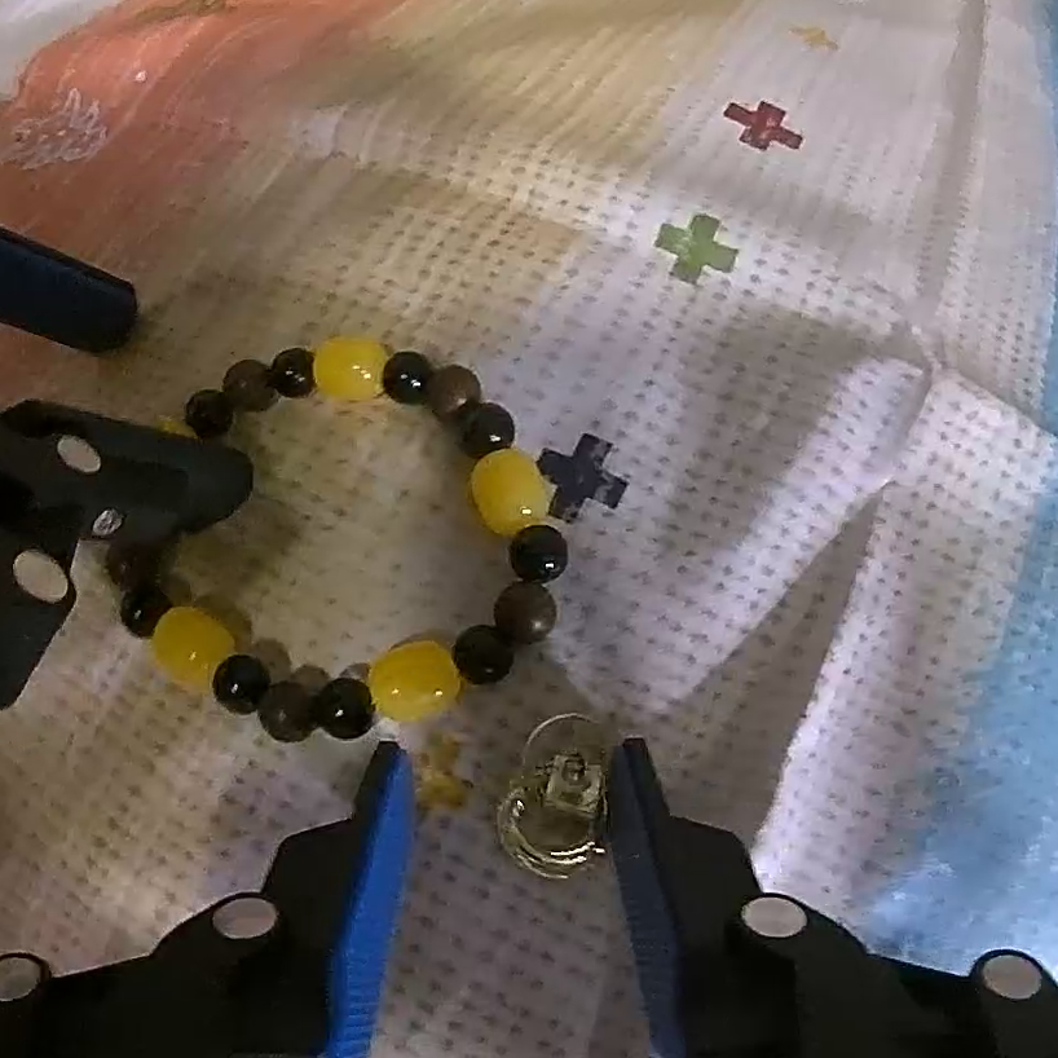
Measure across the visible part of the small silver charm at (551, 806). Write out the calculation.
Actual size ≈ 2.5 cm
Opposite edges: (547, 877), (557, 717)
Size in the image = √((557 − 547)² + (877 − 717)²) = 160 px
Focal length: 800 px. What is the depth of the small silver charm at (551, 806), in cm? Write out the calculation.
Distance = focal length × actual size ÷ size in the image = 800 × 2.5 ÷ 160 = 12.5 cm
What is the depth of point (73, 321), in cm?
14.2
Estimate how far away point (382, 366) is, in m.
0.14
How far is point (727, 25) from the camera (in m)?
0.19
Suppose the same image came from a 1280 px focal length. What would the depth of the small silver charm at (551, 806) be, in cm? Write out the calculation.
Distance = focal length × actual size ÷ size in the image = 1280 × 2.5 ÷ 160 = 20.0 cm
